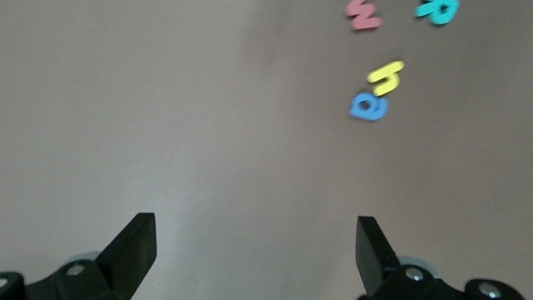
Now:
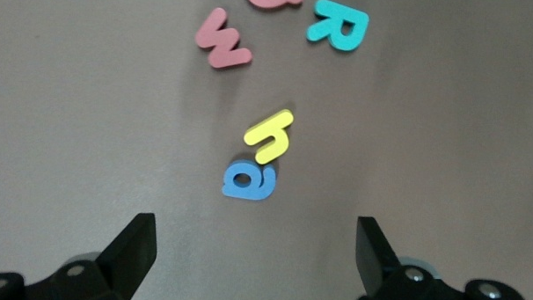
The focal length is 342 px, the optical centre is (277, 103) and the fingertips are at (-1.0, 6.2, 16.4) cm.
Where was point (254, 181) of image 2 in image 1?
[371, 107]
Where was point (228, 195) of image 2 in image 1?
[352, 116]
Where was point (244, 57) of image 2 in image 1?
[375, 23]
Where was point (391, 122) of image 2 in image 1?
[467, 75]
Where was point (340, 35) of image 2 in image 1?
[439, 13]
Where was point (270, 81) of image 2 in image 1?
[389, 41]
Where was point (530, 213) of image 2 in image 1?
out of view
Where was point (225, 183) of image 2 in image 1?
[351, 107]
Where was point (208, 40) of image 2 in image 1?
[353, 10]
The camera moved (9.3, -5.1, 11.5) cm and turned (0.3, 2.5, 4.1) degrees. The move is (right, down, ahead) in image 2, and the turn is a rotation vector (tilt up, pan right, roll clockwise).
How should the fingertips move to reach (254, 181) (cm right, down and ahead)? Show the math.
In image 1: (371, 107)
Lens distortion: small
With the camera's turn undone = (371, 107) rotated by (-0.3, -2.5, -4.1) degrees = (355, 103)
Parallax in x = 355 - 254 = 101 px
Pixels from centre = 355 - 277 = 78 px
Depth = (focal length * move right - pixels from centre * move ahead) / parallax = (342 * 9.3 - 78 * 11.5) / 101 = (3180.6 - 897) / 101 = 2283.6 / 101 = 22.6 cm
Right of the camera = (x - centre x) * depth / focal length = (254 - 277) * 22.6 / 342 = -1.5 cm
Down from the camera = (y - centre y) * depth / focal length = (181 - 103) * 22.6 / 342 = 5.2 cm
Offset = (right, down, depth) - fingertips = (-1.5, 5.2, 22.6) - (-1.0, 6.2, 16.4) = (-0.5, -1.0, 6.2) cm
Would the fingertips close on that exact spot? no
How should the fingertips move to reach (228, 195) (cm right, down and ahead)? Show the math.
In image 1: (352, 116)
Lens distortion: small
With the camera's turn undone = (352, 116) rotated by (-0.3, -2.5, -4.1) degrees = (337, 113)
Parallax in x = 337 - 228 = 109 px
Pixels from centre = 337 - 277 = 60 px
Depth = (focal length * move right - pixels from centre * move ahead) / parallax = (342 * 9.3 - 60 * 11.5) / 109 = (3180.6 - 690) / 109 = 2490.6 / 109 = 22.8 cm
Right of the camera = (x - centre x) * depth / focal length = (228 - 277) * 22.8 / 342 = -3.3 cm
Down from the camera = (y - centre y) * depth / focal length = (195 - 103) * 22.8 / 342 = 6.1 cm
Offset = (right, down, depth) - fingertips = (-3.3, 6.1, 22.8) - (-1.0, 6.2, 16.4) = (-2.3, -0.1, 6.4) cm
Would the fingertips close on that exact spot? no
